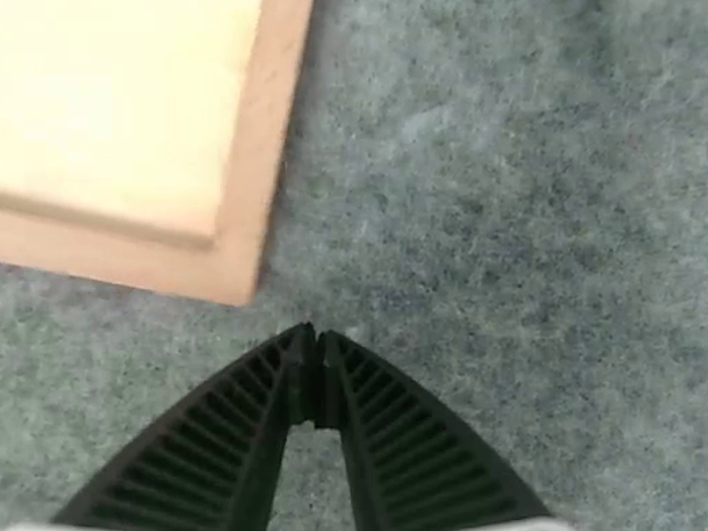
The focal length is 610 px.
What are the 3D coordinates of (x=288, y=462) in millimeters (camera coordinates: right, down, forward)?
(-15, 44, 139)

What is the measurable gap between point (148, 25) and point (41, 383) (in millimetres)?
78

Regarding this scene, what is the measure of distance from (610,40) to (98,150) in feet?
0.398

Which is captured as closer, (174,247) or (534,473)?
(174,247)

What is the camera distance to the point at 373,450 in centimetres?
9.5

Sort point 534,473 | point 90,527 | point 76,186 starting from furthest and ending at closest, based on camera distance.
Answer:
1. point 534,473
2. point 76,186
3. point 90,527

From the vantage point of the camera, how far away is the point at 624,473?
156 millimetres

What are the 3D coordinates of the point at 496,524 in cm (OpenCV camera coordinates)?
(1.8, 3.3, 8.0)

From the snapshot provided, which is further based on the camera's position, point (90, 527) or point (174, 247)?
point (174, 247)

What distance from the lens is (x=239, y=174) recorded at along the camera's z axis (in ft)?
0.439

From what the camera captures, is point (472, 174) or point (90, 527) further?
point (472, 174)

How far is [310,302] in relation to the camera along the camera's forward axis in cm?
13.9

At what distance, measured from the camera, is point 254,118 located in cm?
13.4

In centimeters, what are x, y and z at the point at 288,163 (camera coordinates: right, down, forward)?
(-1.5, -2.3, 13.6)

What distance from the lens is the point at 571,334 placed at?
0.151 m

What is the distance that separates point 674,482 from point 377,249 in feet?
0.326

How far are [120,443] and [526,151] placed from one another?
113 millimetres

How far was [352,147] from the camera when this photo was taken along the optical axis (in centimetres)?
13.8

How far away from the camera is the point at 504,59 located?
143mm

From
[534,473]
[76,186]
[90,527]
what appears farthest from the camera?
[534,473]

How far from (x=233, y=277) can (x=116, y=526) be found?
0.061m

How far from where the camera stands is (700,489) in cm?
16.0

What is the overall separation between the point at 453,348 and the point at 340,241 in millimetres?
37
